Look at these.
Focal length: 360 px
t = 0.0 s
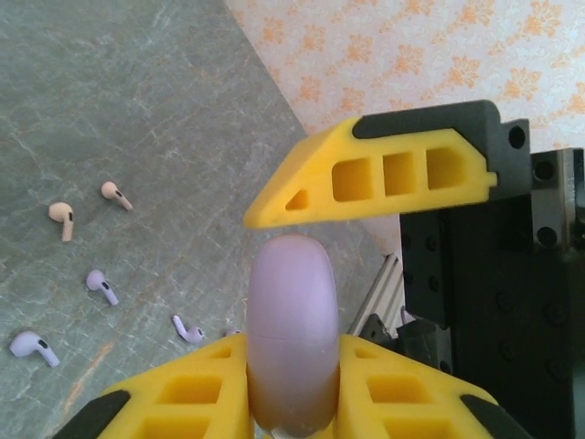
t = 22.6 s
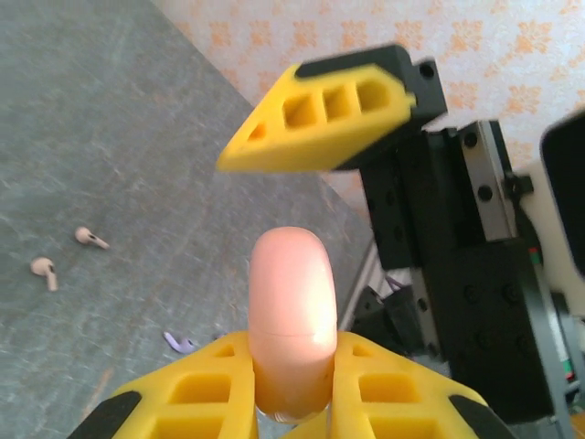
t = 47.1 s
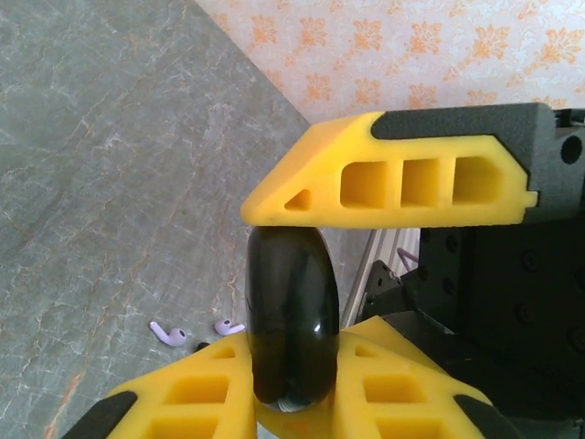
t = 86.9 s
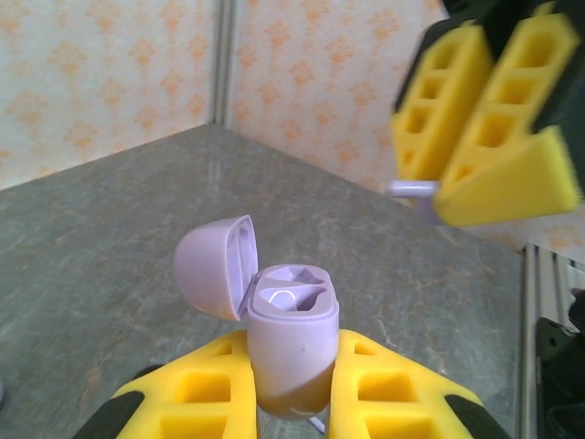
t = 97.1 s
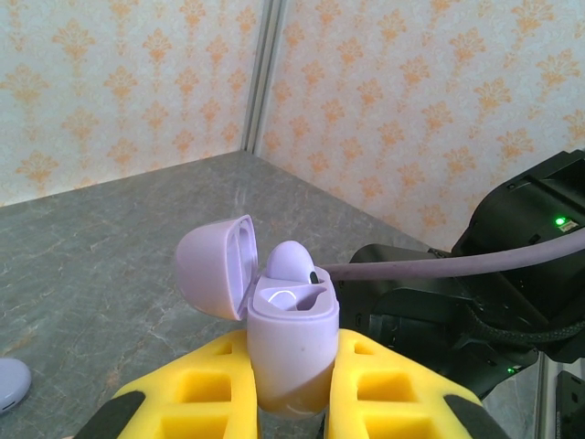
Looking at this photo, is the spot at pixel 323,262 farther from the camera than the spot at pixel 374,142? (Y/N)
N

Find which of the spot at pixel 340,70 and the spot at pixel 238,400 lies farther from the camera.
the spot at pixel 340,70

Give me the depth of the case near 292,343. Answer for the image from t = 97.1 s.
6.9 cm

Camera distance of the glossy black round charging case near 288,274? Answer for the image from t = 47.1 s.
7.5 cm

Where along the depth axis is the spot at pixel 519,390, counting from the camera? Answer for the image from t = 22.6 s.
11.3 cm

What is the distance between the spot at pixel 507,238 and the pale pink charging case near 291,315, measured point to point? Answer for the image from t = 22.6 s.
8.9 cm

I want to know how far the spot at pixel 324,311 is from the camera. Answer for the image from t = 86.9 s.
7.2 cm

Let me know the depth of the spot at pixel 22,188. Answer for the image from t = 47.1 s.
29.1 cm

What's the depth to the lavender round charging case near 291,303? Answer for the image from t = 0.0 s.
7.1 cm

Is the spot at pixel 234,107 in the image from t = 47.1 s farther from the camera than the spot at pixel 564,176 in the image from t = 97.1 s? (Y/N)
Y

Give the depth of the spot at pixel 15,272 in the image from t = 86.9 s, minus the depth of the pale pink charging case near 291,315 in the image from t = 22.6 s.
33.1 cm

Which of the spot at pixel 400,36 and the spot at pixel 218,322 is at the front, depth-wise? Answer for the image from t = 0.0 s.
the spot at pixel 218,322

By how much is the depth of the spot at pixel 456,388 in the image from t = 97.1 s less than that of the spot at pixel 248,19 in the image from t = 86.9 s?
69.7 cm

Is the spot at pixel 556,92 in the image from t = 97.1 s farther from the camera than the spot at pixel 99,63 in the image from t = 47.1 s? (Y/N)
Y

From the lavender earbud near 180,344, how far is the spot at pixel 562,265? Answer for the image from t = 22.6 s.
35.1 cm

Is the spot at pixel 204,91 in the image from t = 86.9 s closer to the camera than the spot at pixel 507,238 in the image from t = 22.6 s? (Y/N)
N

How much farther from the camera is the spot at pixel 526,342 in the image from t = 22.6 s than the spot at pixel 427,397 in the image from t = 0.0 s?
4.8 cm

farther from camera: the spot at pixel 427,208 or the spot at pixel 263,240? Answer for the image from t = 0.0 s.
the spot at pixel 263,240

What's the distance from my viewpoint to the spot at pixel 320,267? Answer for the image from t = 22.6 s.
8.2 cm

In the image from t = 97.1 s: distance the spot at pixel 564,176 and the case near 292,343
19.6 cm

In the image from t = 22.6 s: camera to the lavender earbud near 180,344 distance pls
37.8 cm

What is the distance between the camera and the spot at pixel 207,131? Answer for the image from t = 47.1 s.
47.0 cm

